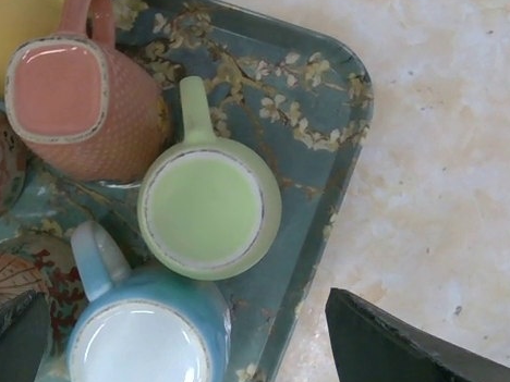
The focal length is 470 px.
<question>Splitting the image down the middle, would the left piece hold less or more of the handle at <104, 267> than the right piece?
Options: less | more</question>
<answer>more</answer>
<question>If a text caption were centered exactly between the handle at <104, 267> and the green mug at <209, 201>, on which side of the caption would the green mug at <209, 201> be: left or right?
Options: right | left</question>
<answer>right</answer>
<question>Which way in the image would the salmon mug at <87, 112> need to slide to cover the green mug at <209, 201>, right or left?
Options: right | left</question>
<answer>right</answer>
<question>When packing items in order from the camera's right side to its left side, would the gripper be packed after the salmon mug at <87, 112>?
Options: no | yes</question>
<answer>no</answer>
